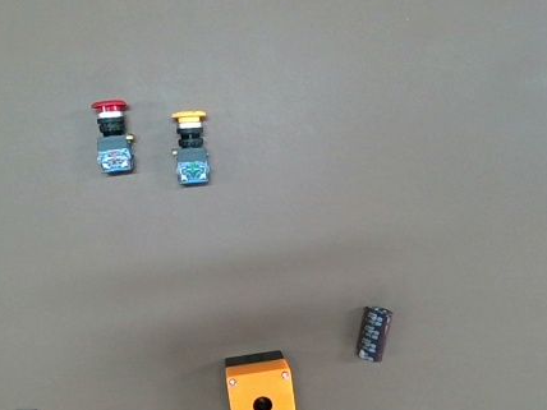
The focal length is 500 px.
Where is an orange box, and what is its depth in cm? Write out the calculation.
Location: (260, 378)
Opposite edges: (228, 400), (293, 391)
Size in the image = sqrt((293 - 228)^2 + (400 - 391)^2) = 66 px
True size ≈ 7.3 cm
Distance = focal length * true size / size in the image = 500 * 7.3 / 66 = 55.3 cm
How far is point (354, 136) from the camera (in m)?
0.580
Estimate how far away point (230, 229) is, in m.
0.590
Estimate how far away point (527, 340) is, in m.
0.621
